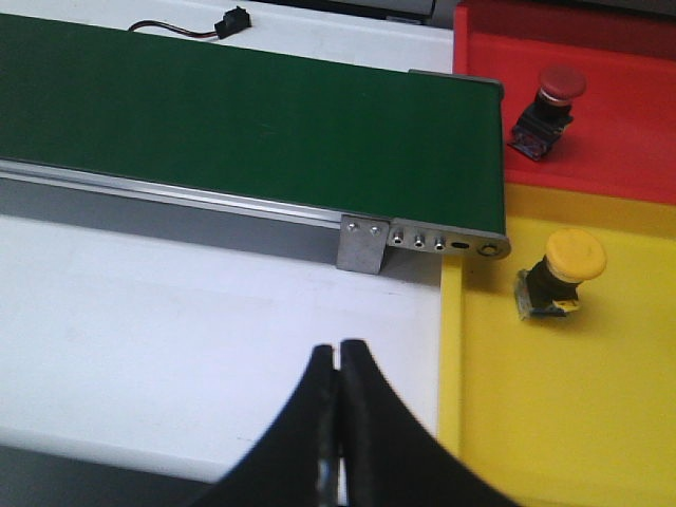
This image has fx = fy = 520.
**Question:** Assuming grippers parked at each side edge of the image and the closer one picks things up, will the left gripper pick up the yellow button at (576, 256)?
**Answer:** no

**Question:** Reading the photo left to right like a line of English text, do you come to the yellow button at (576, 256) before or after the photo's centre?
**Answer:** after

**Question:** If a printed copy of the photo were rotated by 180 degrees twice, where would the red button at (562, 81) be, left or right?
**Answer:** right

